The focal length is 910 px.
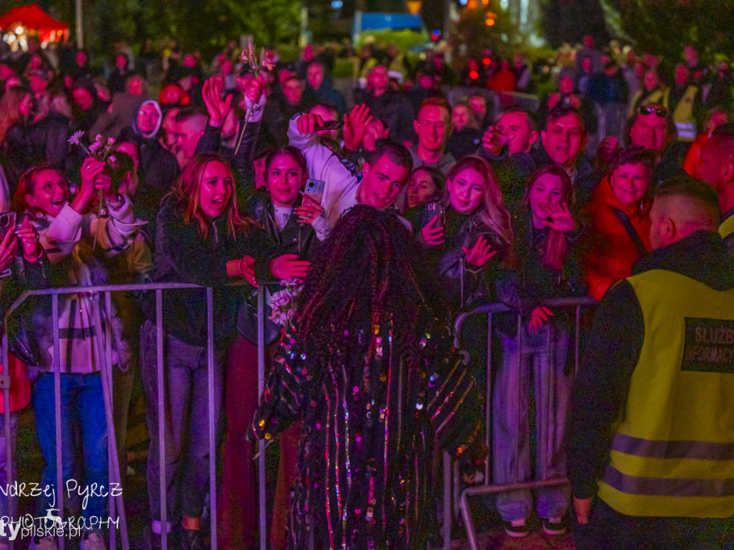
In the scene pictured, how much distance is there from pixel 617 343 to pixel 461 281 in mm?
1656

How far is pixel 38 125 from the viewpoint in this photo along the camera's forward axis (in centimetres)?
1017

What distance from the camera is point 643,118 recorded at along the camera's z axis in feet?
23.3

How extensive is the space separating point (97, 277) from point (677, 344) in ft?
10.2

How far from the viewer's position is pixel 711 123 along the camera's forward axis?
8792 mm

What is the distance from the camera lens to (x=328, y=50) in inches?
1036

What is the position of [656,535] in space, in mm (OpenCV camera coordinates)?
(1111, 998, 3498)

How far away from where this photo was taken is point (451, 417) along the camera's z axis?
379cm

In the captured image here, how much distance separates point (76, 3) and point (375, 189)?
2539cm

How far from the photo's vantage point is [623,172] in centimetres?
558

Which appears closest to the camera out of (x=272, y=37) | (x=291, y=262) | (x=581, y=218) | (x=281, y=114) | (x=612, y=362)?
(x=612, y=362)

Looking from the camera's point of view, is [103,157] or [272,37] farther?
[272,37]

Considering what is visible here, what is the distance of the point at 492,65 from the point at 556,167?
18764 mm

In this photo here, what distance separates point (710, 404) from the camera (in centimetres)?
344

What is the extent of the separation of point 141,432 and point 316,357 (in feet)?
9.49

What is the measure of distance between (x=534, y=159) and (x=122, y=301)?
10.7ft

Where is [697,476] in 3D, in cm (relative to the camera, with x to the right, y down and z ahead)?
(126, 77, 348)

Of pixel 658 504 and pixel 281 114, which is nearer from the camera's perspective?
pixel 658 504

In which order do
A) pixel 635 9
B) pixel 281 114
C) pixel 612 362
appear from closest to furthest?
pixel 612 362 → pixel 281 114 → pixel 635 9

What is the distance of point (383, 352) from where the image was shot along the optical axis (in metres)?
3.64

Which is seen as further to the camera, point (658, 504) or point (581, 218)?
point (581, 218)

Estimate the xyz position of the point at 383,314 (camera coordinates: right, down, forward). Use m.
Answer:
(0.07, 0.16, 3.60)

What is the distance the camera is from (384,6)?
7032cm
